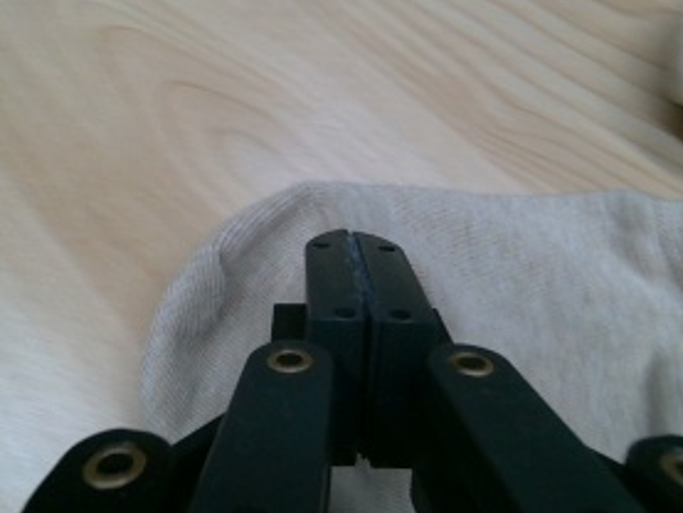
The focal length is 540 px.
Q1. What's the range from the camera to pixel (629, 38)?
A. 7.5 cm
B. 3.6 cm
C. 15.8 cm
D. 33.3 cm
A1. C. 15.8 cm

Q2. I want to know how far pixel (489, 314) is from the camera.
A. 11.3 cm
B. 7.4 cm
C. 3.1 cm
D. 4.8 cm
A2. A. 11.3 cm

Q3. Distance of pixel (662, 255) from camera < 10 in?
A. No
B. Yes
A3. B. Yes

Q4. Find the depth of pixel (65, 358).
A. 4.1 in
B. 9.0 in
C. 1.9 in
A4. A. 4.1 in

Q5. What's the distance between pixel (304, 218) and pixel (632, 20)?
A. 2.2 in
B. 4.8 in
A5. B. 4.8 in

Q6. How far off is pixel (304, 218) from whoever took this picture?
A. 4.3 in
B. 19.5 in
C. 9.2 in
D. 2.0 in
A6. A. 4.3 in

